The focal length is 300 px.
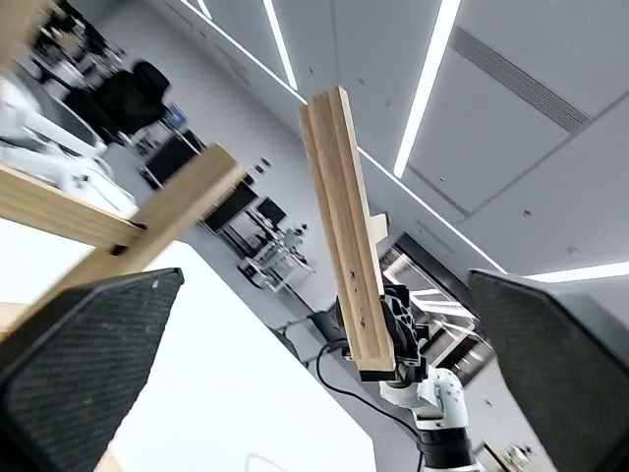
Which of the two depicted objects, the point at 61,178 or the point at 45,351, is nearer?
the point at 45,351

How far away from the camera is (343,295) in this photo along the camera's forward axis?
0.910 feet

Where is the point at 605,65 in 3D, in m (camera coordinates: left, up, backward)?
(-1.474, 0.994, -1.502)

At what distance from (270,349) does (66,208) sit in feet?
1.736

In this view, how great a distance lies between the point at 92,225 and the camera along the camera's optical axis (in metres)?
0.192

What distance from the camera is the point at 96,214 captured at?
19.0cm

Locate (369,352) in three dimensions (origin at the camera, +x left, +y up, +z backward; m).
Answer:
(-0.045, -0.090, -0.280)

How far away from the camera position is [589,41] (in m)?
1.476

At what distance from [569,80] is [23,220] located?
7.933 ft

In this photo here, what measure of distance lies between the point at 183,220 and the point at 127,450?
186 millimetres

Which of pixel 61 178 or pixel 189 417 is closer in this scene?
pixel 189 417

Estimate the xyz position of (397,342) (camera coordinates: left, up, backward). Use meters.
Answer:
(-0.075, -0.084, -0.293)

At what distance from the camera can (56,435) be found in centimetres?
4.8

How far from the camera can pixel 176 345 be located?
400 mm

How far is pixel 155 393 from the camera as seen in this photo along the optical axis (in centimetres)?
30.4

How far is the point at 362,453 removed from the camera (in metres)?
0.583

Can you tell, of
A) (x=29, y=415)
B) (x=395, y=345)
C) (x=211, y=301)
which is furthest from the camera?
(x=211, y=301)

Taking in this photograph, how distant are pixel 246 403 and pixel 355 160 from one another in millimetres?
356

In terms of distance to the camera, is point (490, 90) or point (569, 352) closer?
point (569, 352)

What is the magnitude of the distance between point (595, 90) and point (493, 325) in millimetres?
2352

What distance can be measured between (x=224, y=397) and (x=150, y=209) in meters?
0.271

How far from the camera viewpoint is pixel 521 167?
7.992 feet

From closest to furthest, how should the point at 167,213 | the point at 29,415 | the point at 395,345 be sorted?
the point at 29,415
the point at 167,213
the point at 395,345
